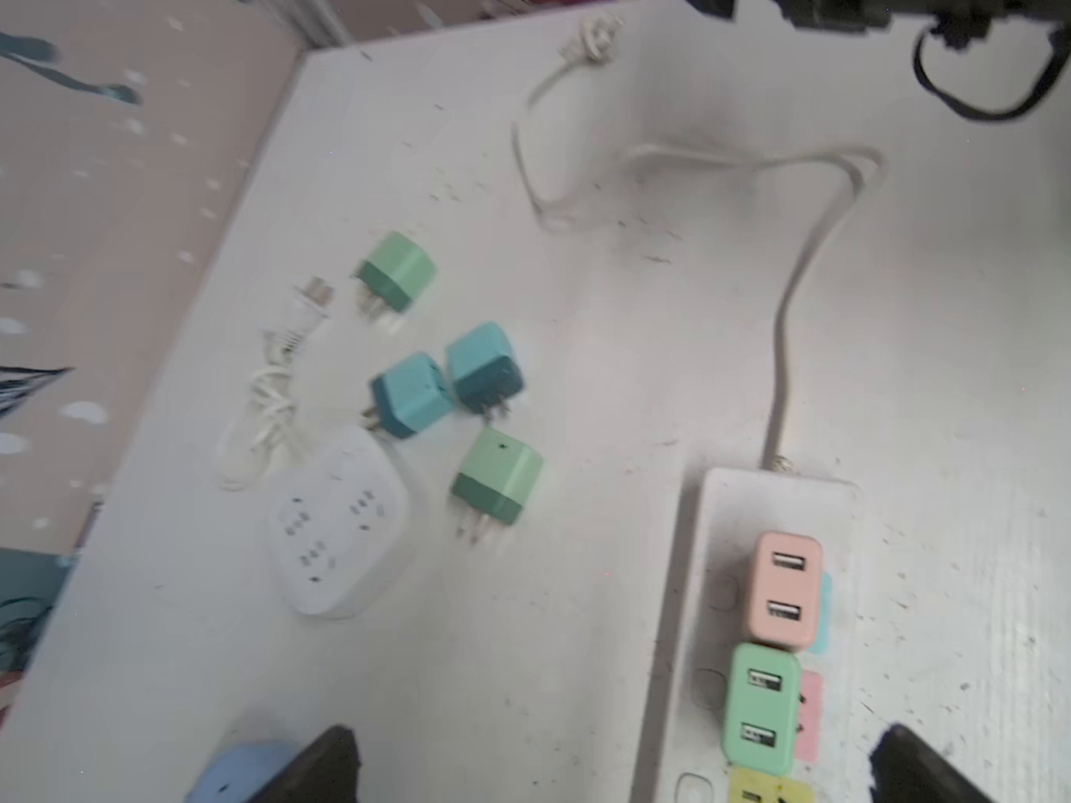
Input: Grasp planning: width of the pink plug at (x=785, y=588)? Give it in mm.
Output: Approx. 28 mm.
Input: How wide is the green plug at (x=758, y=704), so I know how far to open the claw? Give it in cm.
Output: Approx. 2.6 cm.
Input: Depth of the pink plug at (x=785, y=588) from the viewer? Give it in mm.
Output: Approx. 206 mm.
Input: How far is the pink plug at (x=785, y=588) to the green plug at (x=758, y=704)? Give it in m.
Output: Approx. 0.042 m.
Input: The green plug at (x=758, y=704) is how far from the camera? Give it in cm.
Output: Approx. 19.6 cm.
